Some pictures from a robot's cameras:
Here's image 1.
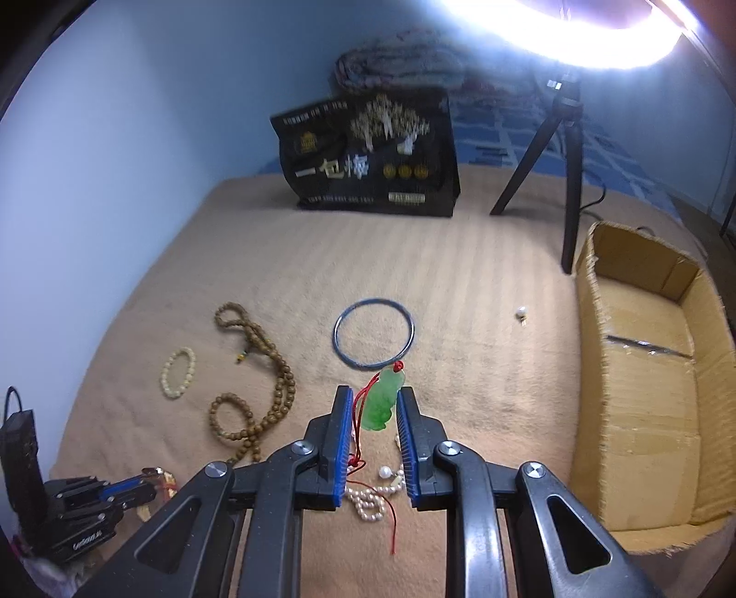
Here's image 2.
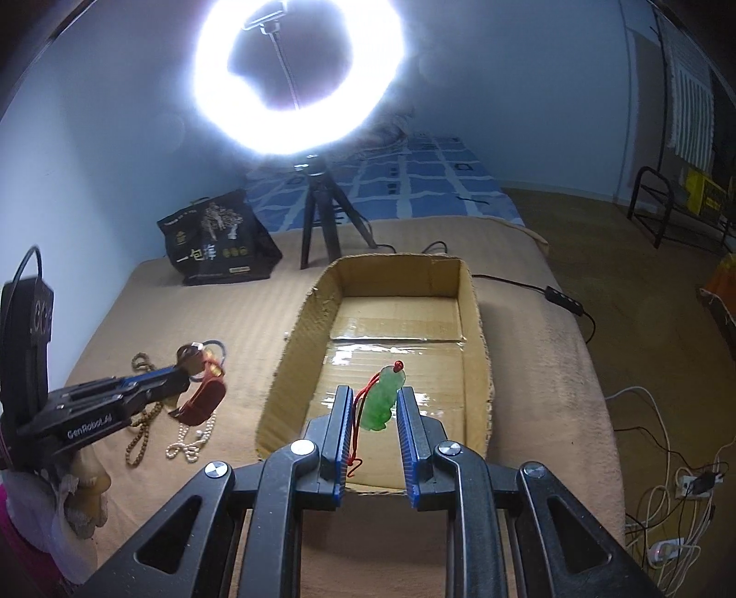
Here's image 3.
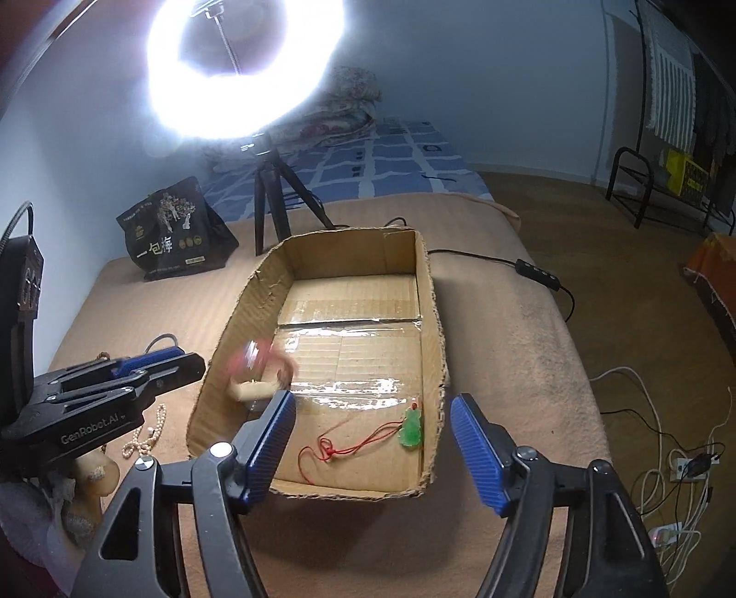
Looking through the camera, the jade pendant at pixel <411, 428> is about 8 in away.
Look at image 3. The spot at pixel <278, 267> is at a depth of 13 in.
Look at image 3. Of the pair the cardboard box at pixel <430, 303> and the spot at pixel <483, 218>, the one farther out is the spot at pixel <483, 218>.
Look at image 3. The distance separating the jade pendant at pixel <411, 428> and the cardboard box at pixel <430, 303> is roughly 4 in.
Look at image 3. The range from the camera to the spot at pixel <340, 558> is 6 in.
